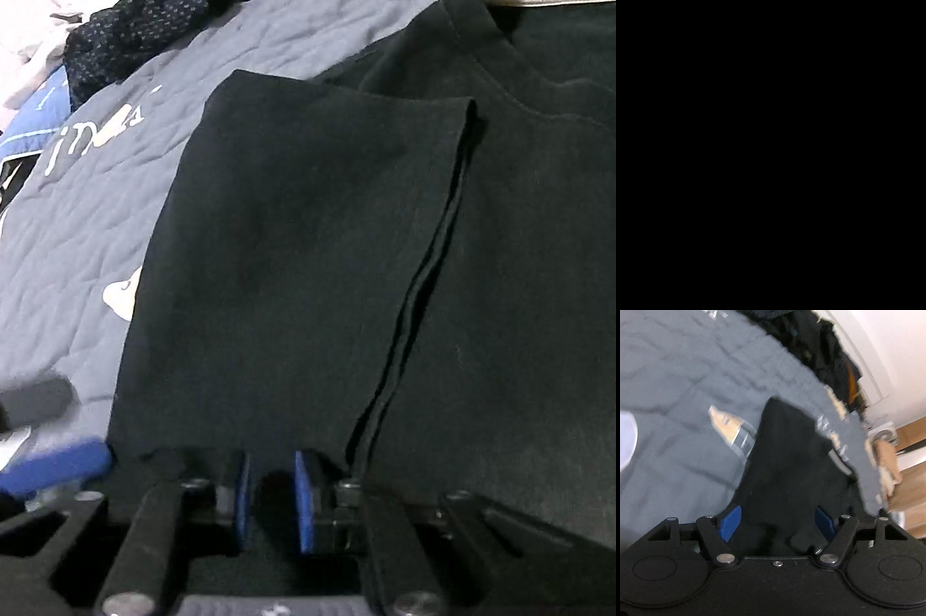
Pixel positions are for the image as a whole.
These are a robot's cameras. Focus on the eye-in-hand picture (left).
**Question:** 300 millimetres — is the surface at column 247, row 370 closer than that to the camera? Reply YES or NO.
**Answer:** YES

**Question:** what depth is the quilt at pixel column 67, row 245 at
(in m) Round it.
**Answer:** About 0.39 metres.

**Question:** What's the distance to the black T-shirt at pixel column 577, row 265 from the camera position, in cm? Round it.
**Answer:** Its depth is about 13 centimetres.

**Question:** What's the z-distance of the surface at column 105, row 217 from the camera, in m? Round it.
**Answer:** Its depth is about 0.37 metres.

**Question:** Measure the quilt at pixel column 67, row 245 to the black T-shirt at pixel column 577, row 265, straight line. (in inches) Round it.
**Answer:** Roughly 16 inches in a straight line.

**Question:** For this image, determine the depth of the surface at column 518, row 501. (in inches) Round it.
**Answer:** Approximately 4 inches.

